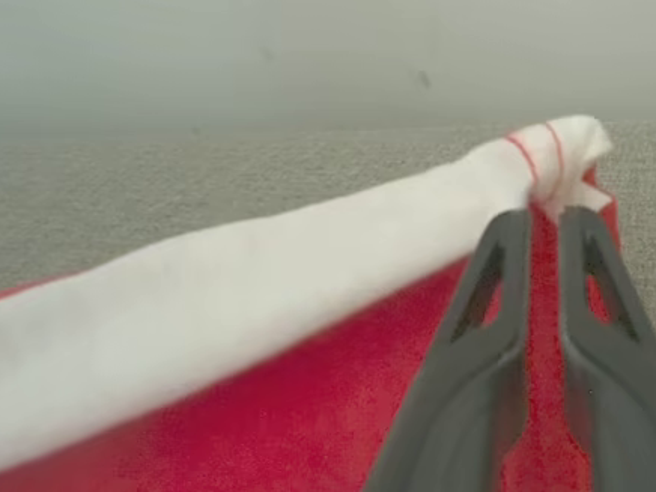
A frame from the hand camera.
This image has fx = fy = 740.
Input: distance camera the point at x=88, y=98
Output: approx. 501 mm
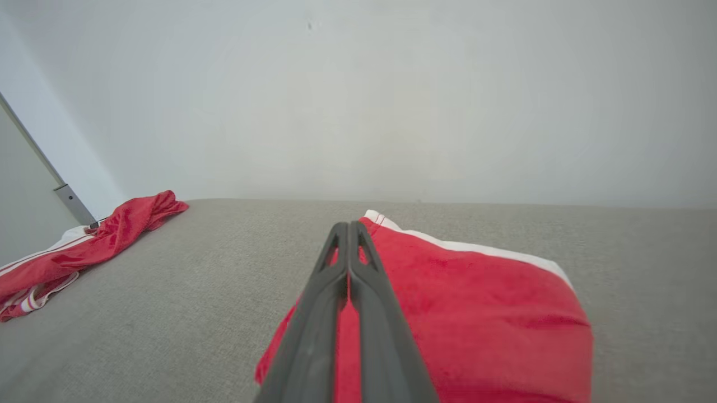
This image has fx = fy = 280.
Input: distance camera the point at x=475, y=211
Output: approx. 341 mm
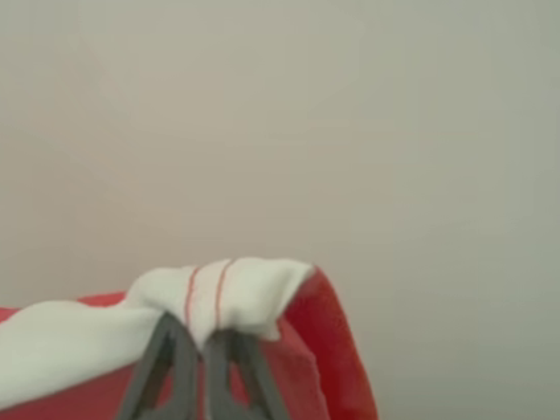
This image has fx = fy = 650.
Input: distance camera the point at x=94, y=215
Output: approx. 382 mm
